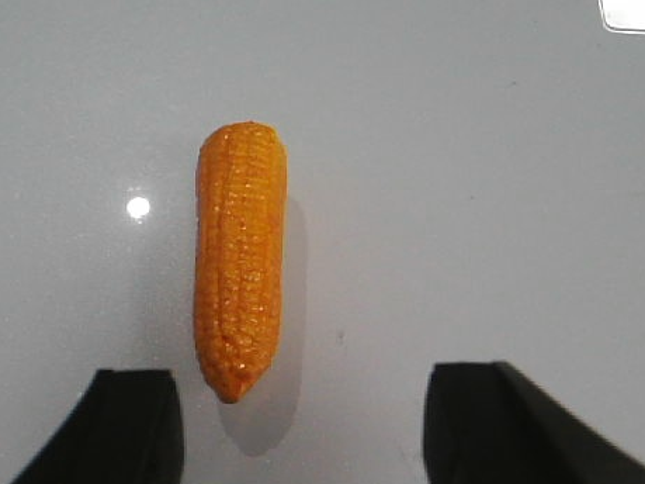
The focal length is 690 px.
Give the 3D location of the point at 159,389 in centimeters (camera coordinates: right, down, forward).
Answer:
(-2.4, 2.2, 10.2)

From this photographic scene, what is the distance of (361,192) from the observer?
373mm

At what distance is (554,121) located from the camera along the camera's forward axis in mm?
402

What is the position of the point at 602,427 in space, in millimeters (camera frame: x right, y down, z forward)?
(125, 83, 321)

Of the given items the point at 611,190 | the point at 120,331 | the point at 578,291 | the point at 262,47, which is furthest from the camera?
the point at 262,47

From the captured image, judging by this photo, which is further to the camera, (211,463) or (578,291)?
(578,291)

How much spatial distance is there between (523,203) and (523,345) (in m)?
0.080

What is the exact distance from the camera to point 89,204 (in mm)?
360

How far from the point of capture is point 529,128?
1.308ft

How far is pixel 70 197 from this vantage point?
36.2 centimetres

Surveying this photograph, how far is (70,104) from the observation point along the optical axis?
390 millimetres

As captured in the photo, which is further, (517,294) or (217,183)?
(517,294)

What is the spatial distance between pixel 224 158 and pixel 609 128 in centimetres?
22.3

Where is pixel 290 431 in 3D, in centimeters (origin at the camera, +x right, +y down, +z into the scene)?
(-1.5, 8.5, 31.2)

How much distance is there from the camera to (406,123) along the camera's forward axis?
39.6 cm

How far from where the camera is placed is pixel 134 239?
1.155 feet

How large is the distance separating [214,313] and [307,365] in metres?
0.056

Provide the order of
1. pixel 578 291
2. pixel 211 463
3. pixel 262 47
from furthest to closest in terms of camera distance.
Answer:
pixel 262 47 → pixel 578 291 → pixel 211 463

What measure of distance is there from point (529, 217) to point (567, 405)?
0.324 feet

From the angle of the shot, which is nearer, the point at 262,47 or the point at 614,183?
the point at 614,183

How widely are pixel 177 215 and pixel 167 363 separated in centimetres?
8.0

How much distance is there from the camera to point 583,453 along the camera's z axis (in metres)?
0.087

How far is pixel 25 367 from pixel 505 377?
10.65 inches
